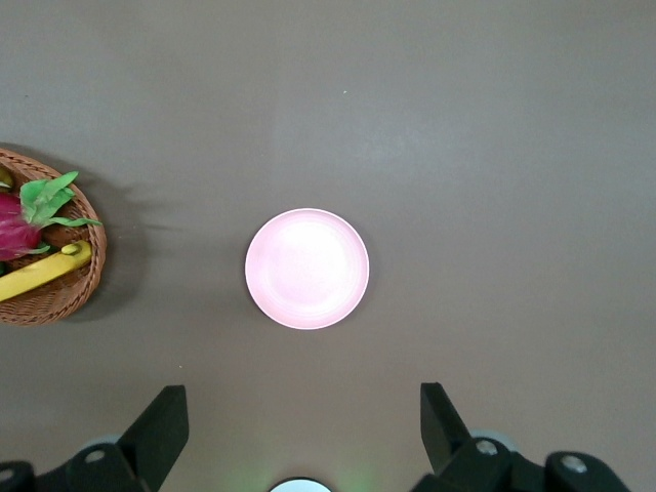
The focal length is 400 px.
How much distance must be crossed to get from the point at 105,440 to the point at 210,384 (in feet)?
0.697

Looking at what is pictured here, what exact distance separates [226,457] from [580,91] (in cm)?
86.0

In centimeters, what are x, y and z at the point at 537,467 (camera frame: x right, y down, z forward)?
(5.5, 5.8, 10.3)

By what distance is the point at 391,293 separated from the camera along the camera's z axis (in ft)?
2.192

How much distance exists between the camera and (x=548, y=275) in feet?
2.214

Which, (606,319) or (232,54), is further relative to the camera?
(606,319)

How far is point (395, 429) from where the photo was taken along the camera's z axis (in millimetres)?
703

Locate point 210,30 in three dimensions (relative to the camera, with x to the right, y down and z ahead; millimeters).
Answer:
(-182, -331, 599)

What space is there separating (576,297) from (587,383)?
164 mm

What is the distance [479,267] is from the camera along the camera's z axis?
66.8 cm

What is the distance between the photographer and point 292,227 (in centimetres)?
63.6

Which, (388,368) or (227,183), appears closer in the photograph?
(227,183)

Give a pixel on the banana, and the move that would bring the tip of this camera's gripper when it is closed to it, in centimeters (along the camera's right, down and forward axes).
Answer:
(42, 276), offset (-41.5, -1.7, 41.7)

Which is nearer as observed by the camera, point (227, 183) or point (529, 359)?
point (227, 183)

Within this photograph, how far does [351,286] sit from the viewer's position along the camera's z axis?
64.9cm

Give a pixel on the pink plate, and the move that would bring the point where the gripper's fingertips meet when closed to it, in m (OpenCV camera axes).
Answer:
(306,270), offset (-0.027, -0.023, 0.484)

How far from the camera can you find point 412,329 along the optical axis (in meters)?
0.678

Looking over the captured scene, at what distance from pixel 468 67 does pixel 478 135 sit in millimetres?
107

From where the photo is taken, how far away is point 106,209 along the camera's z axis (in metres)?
0.630
